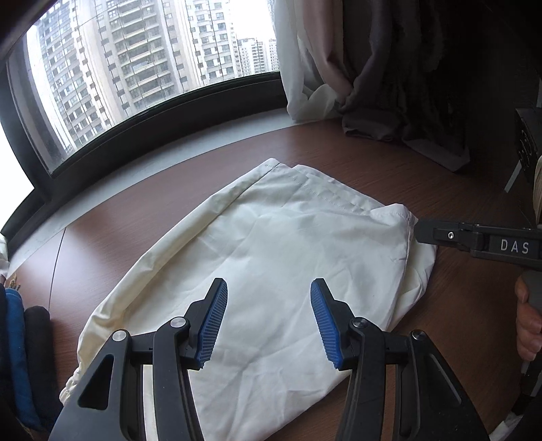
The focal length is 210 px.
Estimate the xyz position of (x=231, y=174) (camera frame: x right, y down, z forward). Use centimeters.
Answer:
(-5.5, -8.5, 30.1)

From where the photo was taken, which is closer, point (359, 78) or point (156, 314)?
point (156, 314)

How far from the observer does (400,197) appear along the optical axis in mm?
242

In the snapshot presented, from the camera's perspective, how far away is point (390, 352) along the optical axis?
2.46 inches

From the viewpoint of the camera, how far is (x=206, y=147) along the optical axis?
370 millimetres

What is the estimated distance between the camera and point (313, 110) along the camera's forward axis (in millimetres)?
389

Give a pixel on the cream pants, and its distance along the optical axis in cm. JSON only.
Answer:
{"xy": [277, 271], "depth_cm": 19.5}

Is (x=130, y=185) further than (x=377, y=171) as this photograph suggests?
Yes

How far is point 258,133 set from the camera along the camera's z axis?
1.251ft

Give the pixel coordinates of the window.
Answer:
(136,68)

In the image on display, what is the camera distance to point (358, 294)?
0.539 ft

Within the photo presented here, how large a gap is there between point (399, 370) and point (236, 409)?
0.12 m

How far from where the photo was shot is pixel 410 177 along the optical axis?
268mm

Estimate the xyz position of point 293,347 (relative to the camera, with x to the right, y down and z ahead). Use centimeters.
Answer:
(2.0, 9.5, 15.0)

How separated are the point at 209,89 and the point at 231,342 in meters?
0.47

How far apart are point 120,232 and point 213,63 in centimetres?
40.1

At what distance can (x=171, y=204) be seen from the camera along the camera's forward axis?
0.28m

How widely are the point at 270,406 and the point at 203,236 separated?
18.6cm

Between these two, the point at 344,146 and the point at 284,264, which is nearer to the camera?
the point at 284,264
